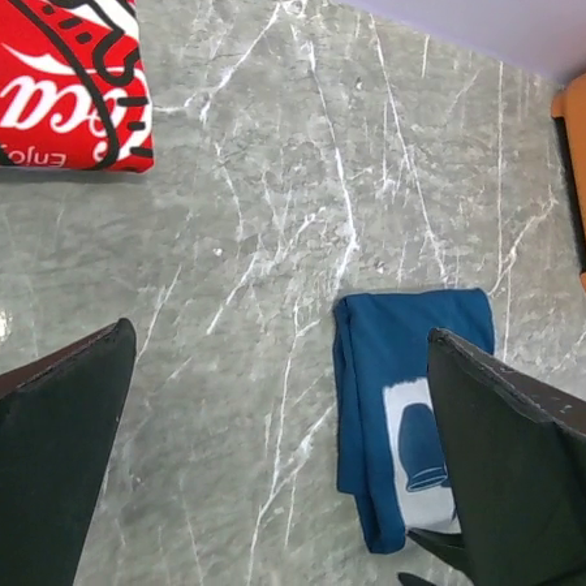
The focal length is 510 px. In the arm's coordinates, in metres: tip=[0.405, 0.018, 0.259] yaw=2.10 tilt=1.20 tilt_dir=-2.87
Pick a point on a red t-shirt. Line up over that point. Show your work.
Red t-shirt: pixel (8, 65)
Where the gripper would land: (94, 371)
Gap right in the image ≈ -0.080 m
Gap up in the image ≈ 0.172 m
Image right, in the arm's axes = (cos(yaw), sin(yaw)) = (cos(2.10), sin(2.10)) = (-0.505, 0.863)
Image up, in the arm's axes = (-sin(yaw), cos(yaw)) = (-0.863, -0.505)
Move = gap right * image right + gap up * image up = -0.080 * (-0.505, 0.863) + 0.172 * (-0.863, -0.505) = (-0.108, -0.156) m
New position = tip + move = (0.405, 0.018) + (-0.108, -0.156) = (0.297, -0.138) m
Distance to move = sqrt((-0.108)^2 + (-0.156)^2) = 0.190 m
Already lined up (within 0.02 m)? 0.190 >= 0.02, so no
